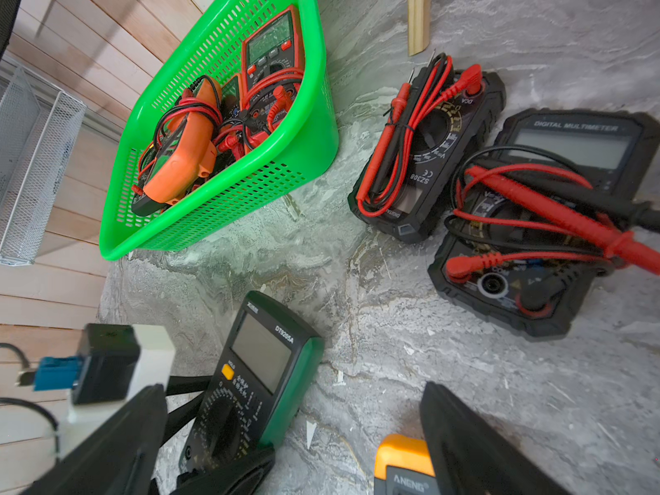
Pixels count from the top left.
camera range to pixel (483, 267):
0.16 metres.
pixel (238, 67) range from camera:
0.39 metres.
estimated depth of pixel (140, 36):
0.46 metres.
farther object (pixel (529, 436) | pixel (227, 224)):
Pixel (227, 224).
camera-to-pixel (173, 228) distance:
0.32 metres.
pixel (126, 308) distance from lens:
0.47 metres.
